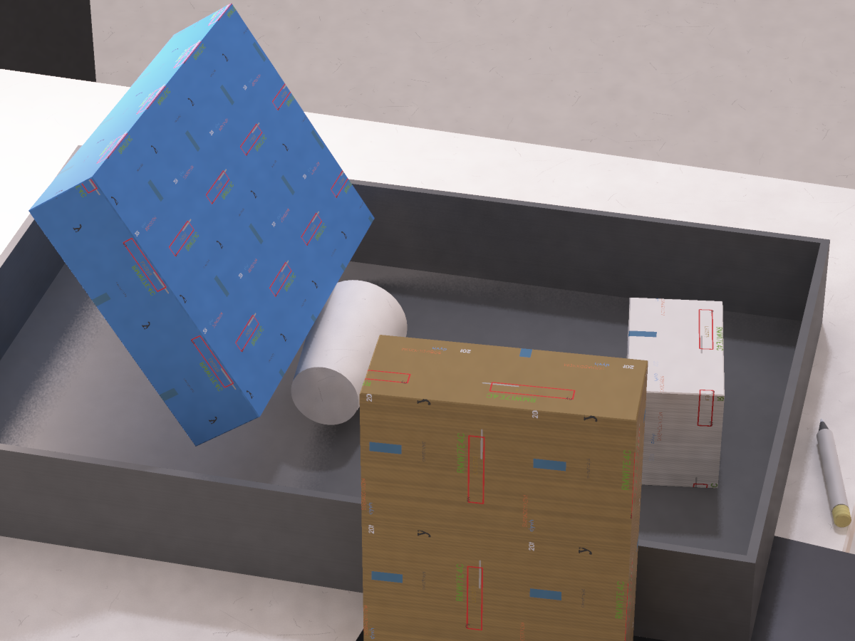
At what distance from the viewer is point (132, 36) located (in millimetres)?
4345

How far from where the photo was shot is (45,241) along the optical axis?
2.10m

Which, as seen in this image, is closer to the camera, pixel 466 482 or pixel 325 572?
pixel 466 482

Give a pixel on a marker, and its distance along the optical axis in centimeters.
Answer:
(833, 476), 190.2 centimeters

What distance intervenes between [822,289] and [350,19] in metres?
2.44

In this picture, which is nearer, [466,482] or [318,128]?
[466,482]

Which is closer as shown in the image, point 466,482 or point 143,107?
point 466,482

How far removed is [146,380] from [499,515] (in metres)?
0.46

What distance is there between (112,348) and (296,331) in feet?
0.64

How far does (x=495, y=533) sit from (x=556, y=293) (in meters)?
0.49

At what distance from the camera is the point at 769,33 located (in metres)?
4.35

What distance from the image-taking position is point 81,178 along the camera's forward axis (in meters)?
1.79

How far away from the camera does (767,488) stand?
1786mm

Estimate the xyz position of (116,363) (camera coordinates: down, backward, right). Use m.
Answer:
(0.032, -2.034, -0.233)

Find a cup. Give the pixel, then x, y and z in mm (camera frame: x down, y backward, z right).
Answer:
(343, 350), at (21, -1937, -60)

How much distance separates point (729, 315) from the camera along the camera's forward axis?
2.09 metres

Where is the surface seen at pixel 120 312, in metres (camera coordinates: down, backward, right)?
(-0.005, -1.819, -0.206)

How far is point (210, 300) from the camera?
6.035 feet

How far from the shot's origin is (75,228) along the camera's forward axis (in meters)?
1.80
